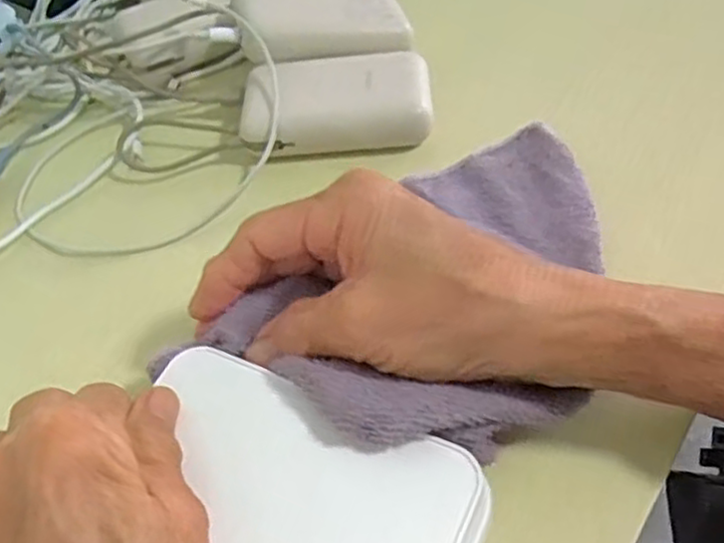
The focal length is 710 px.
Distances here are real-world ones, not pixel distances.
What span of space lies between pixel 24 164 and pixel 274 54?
156 mm

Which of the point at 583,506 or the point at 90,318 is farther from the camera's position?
the point at 90,318

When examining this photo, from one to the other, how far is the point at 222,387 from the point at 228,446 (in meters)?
0.025

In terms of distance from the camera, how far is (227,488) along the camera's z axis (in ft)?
0.771

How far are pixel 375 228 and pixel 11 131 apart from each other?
30.5cm

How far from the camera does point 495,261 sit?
0.235 metres

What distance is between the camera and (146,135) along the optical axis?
1.362 feet

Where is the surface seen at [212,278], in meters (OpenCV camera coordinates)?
(-0.056, 0.003, 0.268)

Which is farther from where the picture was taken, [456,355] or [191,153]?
[191,153]

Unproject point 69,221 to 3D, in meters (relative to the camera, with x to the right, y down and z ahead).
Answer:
(-0.157, -0.027, 0.383)

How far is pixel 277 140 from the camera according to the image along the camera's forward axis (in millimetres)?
381

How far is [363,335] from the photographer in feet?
0.771

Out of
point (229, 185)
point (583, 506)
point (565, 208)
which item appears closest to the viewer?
point (583, 506)

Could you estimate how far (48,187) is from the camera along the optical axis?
0.399 metres

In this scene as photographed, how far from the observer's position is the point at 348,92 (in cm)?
38.9

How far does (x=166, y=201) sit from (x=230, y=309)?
0.131m

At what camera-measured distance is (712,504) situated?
25.0cm

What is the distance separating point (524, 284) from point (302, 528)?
10.5 centimetres

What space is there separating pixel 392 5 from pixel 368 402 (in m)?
0.290

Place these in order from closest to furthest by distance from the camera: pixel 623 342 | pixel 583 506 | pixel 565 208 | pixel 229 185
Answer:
pixel 623 342 < pixel 583 506 < pixel 565 208 < pixel 229 185

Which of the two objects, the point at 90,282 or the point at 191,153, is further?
the point at 191,153

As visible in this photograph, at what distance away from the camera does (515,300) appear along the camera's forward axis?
0.226 m

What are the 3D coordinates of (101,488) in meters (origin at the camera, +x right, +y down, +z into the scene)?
(-0.070, 0.058, 0.190)
